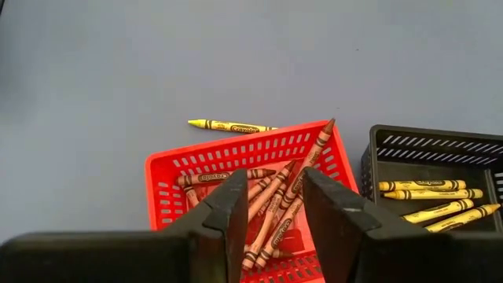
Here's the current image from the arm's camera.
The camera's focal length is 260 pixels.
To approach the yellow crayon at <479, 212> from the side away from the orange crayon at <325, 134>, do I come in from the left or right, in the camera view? right
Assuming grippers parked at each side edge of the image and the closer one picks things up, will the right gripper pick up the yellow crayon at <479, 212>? yes
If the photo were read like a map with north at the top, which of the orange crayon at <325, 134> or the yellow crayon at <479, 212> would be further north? the orange crayon
